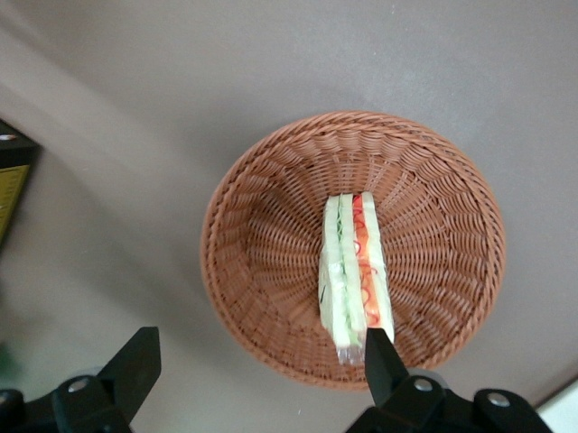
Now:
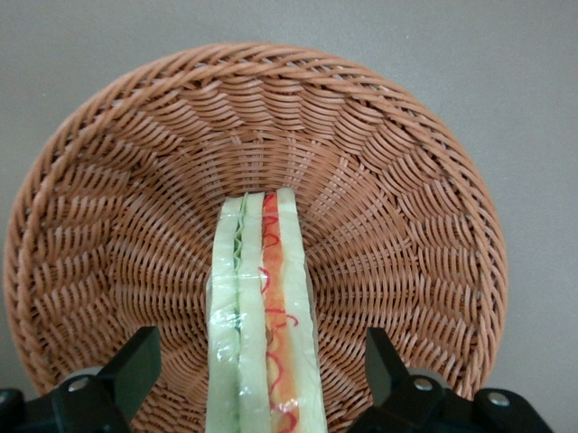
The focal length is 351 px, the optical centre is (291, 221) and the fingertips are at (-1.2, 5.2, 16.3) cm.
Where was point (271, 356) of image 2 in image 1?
[363, 288]
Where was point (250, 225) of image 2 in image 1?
[346, 215]
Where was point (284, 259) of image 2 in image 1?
[368, 236]
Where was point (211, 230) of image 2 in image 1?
[317, 215]
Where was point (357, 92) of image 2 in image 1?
[418, 141]
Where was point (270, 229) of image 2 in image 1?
[358, 217]
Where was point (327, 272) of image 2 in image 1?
[389, 245]
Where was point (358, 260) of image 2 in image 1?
[410, 238]
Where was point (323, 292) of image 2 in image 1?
[386, 257]
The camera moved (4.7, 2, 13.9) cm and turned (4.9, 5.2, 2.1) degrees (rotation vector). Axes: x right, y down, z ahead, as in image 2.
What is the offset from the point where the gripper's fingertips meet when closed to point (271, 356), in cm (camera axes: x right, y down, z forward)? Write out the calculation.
Match in image 1: (363, 288)
Lens distortion: small
Without the rotation = (363, 288) rotated by (-4.9, -5.2, -2.1) degrees = (334, 316)
Shift in x = 334 − 271 = 63 px
Pixels from centre = 334 − 291 = 43 px
Depth = (focal length × move right − pixels from centre × move ahead) / shift = (351 × 4.7 − 43 × 13.9) / 63 = (1649.7 − 597.7) / 63 = 1052 / 63 = 16.7 cm
Right of the camera = (x − centre x) × depth / focal length = (271 − 291) × 16.7 / 351 = -1.0 cm
Down from the camera = (y − centre y) × depth / focal length = (356 − 221) × 16.7 / 351 = 6.4 cm
Offset = (right, down, depth) − fingertips = (-1.0, 6.4, 16.7) − (-1.2, 5.2, 16.3) = (0.2, 1.2, 0.4) cm
Would closing now pinch that exact spot? maybe
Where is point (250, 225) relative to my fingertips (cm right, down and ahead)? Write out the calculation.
Match in image 1: (346, 215)
Lens distortion: small
Without the rotation = (346, 215) rotated by (-4.9, -5.2, -2.1) degrees = (314, 244)
Shift in x = 314 − 250 = 64 px
Pixels from centre = 314 − 291 = 23 px
Depth = (focal length × move right − pixels from centre × move ahead) / shift = (351 × 4.7 − 23 × 13.9) / 64 = (1649.7 − 319.7) / 64 = 1330 / 64 = 20.8 cm
Right of the camera = (x − centre x) × depth / focal length = (250 − 291) × 20.8 / 351 = -2.4 cm
Down from the camera = (y − centre y) × depth / focal length = (225 − 221) × 20.8 / 351 = 0.2 cm
Offset = (right, down, depth) − fingertips = (-2.4, 0.2, 20.8) − (-1.2, 5.2, 16.3) = (-1.2, -5.0, 4.5) cm
Would closing now pinch that exact spot? no
